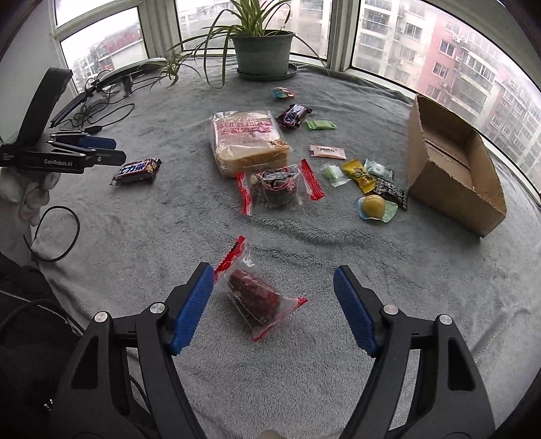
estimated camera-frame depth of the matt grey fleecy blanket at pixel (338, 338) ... 5.9 in
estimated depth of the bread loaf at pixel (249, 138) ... 8.9 in
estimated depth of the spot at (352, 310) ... 3.3 in
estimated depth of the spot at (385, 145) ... 11.4 in
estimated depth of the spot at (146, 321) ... 2.4 in
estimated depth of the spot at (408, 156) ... 10.6 in
